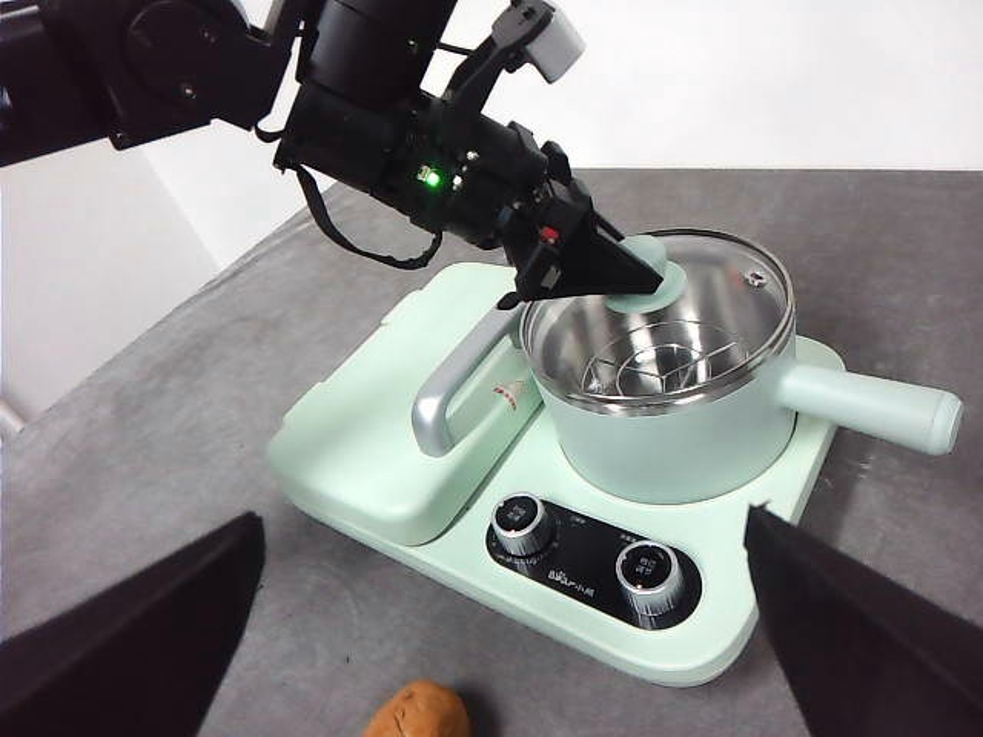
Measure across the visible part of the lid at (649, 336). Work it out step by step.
Physical size ~ 15.0 cm
Opposite edges: (554, 394), (776, 260)
Size in the image = sqrt((776 - 554)**2 + (394 - 260)**2) = 259 px
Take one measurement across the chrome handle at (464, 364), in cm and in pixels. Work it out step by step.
Physical size ~ 11.1 cm
Opposite edges: (421, 447), (494, 309)
Size in the image = sqrt((494 - 421)**2 + (447 - 309)**2) = 156 px
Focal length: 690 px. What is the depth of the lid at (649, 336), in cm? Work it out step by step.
Distance from the camera = focal length * physical size / size in the image = 690 * 15.0 / 259 = 40.0 cm
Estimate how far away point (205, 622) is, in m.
0.102
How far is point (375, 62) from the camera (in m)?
0.301
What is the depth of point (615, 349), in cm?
43.0
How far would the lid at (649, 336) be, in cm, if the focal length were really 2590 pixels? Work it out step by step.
Distance from the camera = focal length * physical size / size in the image = 2590 * 15.0 / 259 = 150.0 cm
